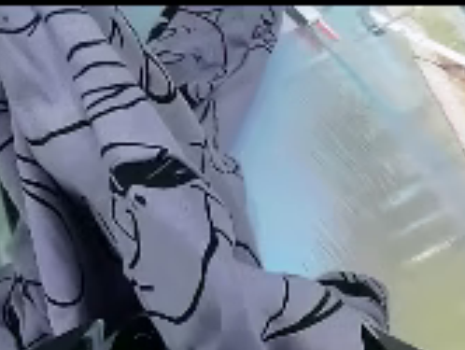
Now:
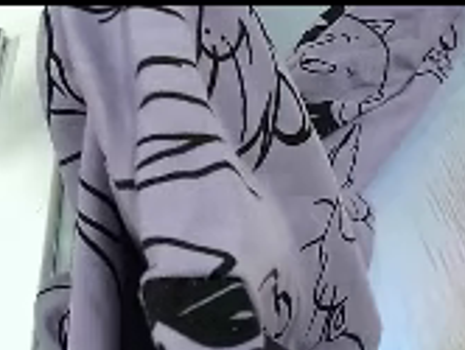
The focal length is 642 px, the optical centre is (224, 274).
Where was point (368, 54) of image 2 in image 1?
[207, 40]
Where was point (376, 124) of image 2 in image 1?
[227, 96]
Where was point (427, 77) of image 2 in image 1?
[258, 50]
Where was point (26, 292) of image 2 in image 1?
out of view
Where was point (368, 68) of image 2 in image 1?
[210, 51]
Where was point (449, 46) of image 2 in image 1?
[270, 21]
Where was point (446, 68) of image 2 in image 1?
[271, 40]
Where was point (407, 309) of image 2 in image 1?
[285, 232]
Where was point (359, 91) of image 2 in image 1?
[207, 71]
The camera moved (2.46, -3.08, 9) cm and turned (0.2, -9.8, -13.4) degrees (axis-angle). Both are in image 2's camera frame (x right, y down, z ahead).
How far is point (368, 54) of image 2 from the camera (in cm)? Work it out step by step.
Match in image 1: (207, 40)
Lens distortion: small
Without the rotation = (207, 40) rotated by (-0.2, 9.8, 13.4) degrees = (372, 54)
Disparity in x = 372 − 368 = 4 px, too small to triangulate
Depth by eye ≈ 54.2 cm
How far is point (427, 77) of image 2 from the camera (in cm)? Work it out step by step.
Match in image 1: (258, 50)
Lens distortion: small
Without the rotation = (258, 50) rotated by (-0.2, 9.8, 13.4) degrees = (422, 73)
Disparity in x = 422 − 427 = -5 px, too small to triangulate
Depth by eye ≈ 52.9 cm
